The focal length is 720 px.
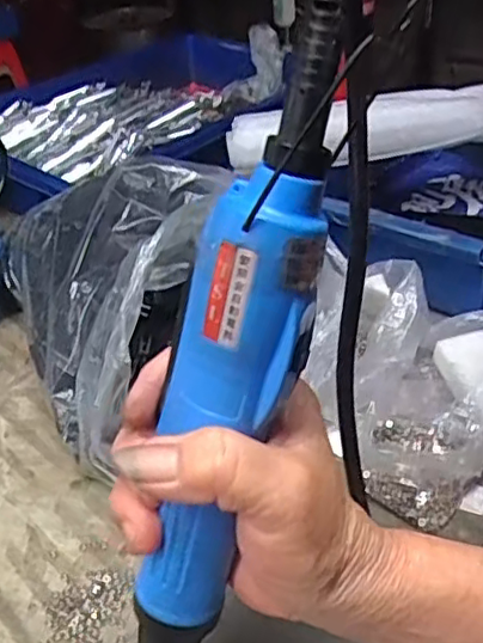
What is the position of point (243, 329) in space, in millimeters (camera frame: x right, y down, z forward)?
(1, 2, 211)

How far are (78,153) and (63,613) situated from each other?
0.451 m

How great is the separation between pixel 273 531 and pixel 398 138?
45.6 cm

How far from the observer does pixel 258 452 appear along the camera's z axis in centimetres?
21.8

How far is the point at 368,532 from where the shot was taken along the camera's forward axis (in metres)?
0.246

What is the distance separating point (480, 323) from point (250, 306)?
325 millimetres

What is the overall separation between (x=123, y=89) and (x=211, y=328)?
0.679 metres

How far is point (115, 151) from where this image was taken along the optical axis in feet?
2.251

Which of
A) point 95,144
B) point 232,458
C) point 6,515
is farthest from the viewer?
point 95,144

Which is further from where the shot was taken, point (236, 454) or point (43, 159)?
point (43, 159)

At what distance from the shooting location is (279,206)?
0.200 meters

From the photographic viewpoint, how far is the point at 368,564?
0.243m

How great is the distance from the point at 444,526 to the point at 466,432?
0.065m

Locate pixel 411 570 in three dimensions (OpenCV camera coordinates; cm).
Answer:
(6.0, 8.7, 24.7)

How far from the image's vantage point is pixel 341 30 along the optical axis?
0.190m

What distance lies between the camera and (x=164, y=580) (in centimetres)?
25.1

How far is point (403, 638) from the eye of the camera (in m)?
0.251

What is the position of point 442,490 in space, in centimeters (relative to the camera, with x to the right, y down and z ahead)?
(11.5, 9.7, 40.8)

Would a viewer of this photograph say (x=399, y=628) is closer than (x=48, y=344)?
Yes

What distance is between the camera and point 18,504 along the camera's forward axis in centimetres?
43.5

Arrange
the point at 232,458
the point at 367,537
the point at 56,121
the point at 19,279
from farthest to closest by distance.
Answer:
the point at 56,121 → the point at 19,279 → the point at 367,537 → the point at 232,458

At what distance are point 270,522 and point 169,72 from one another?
0.913 meters

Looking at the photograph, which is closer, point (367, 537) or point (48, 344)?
point (367, 537)
